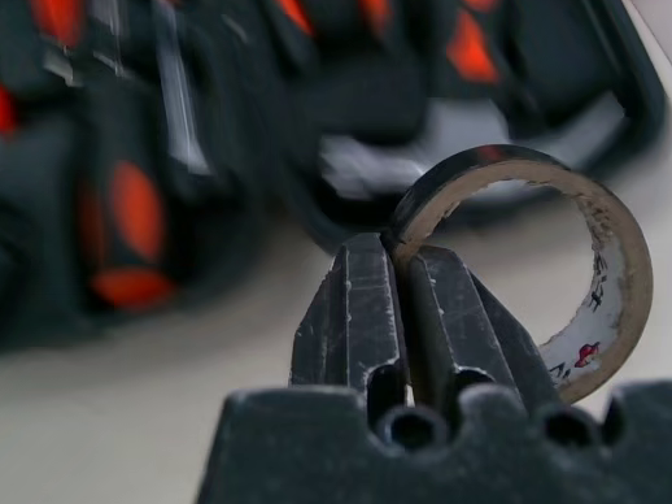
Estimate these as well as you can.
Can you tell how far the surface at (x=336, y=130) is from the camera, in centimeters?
18.7cm.
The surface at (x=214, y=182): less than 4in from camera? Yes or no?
No.
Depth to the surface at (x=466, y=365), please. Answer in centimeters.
6.3cm.
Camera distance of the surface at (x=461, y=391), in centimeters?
6.3cm.
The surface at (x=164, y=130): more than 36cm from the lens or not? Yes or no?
No.
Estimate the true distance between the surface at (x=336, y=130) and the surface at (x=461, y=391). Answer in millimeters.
139mm.
